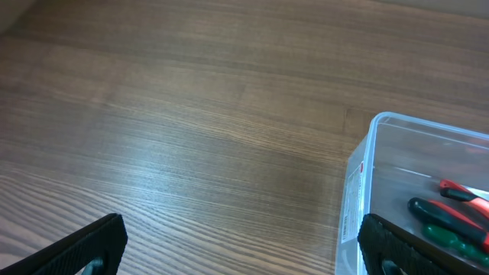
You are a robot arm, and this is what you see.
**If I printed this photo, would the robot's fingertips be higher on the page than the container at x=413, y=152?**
no

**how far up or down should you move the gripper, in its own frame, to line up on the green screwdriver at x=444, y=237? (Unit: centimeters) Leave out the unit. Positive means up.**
-15.9

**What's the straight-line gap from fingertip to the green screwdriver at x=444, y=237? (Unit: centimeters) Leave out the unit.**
31.4

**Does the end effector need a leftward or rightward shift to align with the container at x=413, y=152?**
right

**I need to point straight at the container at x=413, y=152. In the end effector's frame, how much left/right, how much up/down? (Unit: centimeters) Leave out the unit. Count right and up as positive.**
20.5, -7.5

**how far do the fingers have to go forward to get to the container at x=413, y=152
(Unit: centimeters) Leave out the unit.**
19.0

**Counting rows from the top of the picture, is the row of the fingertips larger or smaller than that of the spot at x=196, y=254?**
smaller

